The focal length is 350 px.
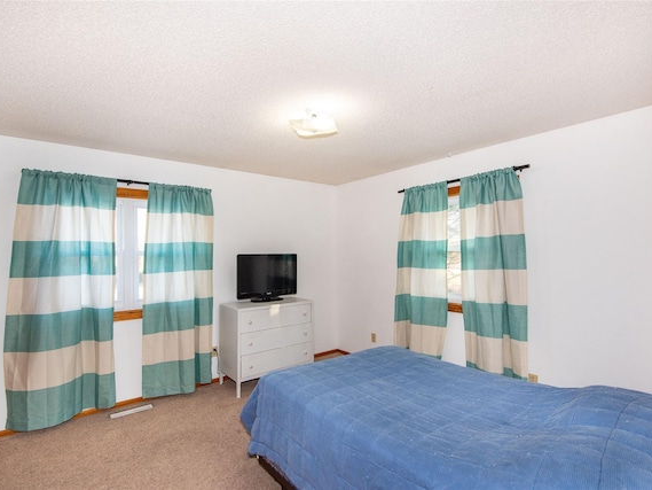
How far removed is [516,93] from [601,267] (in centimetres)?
152

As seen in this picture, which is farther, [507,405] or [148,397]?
[148,397]

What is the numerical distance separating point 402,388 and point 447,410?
320 mm

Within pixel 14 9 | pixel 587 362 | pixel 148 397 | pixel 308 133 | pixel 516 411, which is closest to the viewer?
pixel 14 9

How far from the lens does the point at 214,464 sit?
2.40 metres

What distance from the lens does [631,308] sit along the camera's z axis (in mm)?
2563

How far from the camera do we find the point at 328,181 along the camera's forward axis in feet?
15.6

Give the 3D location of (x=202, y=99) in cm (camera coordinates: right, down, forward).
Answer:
(-80, -94, 220)

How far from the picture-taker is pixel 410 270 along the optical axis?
152 inches

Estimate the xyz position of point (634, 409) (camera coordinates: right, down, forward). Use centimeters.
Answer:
(140, 75, 162)

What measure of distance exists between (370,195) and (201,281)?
234cm

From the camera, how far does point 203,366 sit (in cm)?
363

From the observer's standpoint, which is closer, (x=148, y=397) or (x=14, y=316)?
(x=14, y=316)

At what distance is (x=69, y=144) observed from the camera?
9.83 ft

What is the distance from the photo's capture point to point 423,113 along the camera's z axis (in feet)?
8.24

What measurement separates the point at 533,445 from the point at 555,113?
2.27m

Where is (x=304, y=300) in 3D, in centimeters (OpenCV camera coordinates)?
(-27, 66, 416)

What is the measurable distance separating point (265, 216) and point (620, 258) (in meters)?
3.43

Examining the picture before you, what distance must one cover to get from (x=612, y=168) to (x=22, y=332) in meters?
4.77

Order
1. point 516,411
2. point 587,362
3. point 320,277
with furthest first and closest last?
point 320,277, point 587,362, point 516,411

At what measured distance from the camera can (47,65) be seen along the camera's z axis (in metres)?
1.78

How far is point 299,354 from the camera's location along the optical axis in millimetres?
3967
